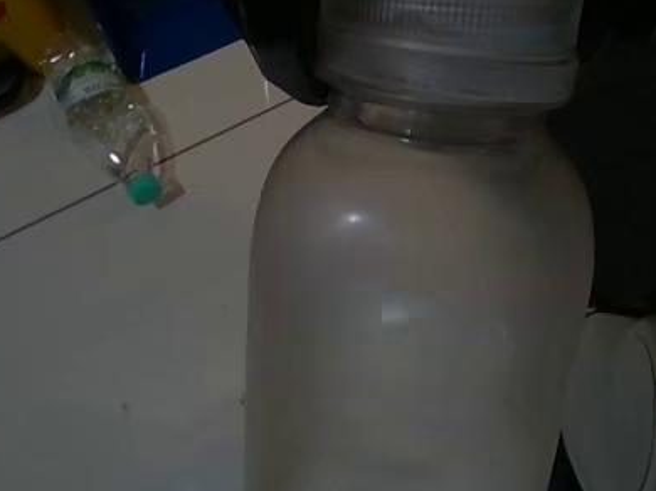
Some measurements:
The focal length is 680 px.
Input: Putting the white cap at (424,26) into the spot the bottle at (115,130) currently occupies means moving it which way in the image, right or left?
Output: Left
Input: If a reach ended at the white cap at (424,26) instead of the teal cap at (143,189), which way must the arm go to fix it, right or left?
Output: Left
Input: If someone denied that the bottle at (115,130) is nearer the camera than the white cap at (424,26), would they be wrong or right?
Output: Right
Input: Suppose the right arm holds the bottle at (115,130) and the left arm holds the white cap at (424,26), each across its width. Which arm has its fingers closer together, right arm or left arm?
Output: Left arm
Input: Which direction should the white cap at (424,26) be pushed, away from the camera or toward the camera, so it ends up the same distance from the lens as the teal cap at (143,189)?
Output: Away from the camera
